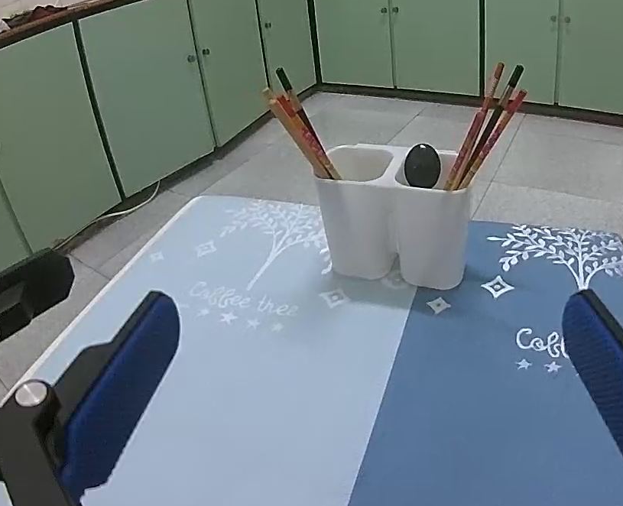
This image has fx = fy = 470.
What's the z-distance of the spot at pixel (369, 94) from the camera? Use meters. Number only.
2.390
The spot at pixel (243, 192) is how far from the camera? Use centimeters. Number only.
171.7
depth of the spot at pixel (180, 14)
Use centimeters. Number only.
156.3
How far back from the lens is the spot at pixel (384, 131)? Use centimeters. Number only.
198.9
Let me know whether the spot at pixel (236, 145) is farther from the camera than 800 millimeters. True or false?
true
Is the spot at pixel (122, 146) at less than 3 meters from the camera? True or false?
true
